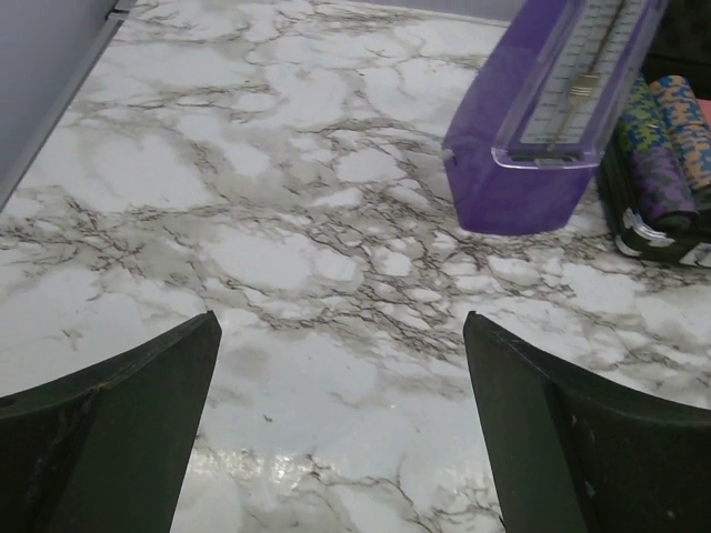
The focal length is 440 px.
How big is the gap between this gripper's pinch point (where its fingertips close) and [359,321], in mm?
151

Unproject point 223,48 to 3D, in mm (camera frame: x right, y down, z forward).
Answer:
(-136, -226, 435)

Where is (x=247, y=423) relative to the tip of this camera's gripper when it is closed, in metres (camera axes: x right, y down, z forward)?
(-0.060, 0.072, 0.110)

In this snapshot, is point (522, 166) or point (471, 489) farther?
point (522, 166)

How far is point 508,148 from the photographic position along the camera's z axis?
298 millimetres

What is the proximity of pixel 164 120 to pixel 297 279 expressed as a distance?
19.8 centimetres

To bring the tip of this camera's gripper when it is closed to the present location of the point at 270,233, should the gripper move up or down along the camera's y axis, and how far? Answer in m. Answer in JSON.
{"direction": "up", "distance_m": 0.047}

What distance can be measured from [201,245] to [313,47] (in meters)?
0.261

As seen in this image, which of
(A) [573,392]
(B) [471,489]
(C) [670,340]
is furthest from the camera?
(C) [670,340]

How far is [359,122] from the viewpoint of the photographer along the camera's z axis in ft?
1.308

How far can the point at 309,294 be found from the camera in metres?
0.306

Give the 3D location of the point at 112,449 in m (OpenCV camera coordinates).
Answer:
(-0.049, 0.036, 0.086)

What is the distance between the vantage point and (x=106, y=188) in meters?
0.336

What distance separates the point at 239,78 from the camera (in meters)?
0.414

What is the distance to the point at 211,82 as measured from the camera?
408mm

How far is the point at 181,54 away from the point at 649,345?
481 mm

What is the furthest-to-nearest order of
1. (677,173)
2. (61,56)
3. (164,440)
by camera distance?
1. (61,56)
2. (677,173)
3. (164,440)

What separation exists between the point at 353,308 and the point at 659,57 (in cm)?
40.3

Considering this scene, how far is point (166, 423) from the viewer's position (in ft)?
0.362

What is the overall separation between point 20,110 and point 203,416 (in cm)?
32.2

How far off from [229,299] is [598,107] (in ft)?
0.900

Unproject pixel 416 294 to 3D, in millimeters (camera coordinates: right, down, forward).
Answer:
(41, 17, 314)

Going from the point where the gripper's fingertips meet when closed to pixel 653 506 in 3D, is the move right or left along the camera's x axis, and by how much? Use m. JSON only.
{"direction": "right", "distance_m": 0.047}

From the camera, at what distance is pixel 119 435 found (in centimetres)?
8.9

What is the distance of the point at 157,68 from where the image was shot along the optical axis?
411 mm

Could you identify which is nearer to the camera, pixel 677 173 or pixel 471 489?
pixel 471 489

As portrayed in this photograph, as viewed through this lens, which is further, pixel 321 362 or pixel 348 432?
pixel 321 362
